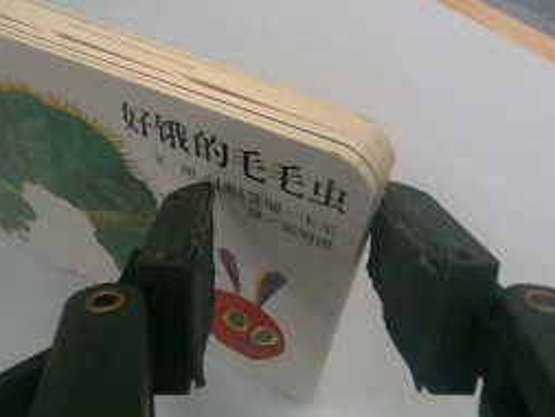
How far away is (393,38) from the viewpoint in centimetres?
34.0

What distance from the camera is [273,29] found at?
341 mm

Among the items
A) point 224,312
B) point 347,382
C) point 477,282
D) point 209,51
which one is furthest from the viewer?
point 209,51

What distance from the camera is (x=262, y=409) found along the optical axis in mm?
177

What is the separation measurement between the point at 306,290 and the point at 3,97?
0.299ft

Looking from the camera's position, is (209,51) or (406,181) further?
(209,51)

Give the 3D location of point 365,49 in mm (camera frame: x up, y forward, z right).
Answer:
(110, 329, 60)

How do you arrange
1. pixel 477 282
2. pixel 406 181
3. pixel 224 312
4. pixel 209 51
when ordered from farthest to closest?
1. pixel 209 51
2. pixel 406 181
3. pixel 224 312
4. pixel 477 282

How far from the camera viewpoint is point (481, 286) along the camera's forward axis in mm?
72

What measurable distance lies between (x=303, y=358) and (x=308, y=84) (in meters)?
0.196

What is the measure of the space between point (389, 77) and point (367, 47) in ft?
0.122

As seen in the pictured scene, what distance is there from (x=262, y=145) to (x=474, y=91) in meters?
0.263

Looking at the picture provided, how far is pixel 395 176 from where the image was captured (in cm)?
25.4

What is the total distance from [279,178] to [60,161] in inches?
3.05

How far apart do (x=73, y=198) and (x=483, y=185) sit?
202 millimetres

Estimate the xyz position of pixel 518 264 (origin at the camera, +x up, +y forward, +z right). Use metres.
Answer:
(-0.025, 0.223, 0.109)

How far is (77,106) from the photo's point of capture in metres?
0.099

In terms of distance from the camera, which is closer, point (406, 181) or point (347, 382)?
point (347, 382)

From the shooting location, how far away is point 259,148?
0.084m

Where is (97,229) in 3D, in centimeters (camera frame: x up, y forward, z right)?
(-0.7, 16.2, -6.2)

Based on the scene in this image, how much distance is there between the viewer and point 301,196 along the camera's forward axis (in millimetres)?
88

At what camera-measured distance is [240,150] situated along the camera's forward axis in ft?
0.284
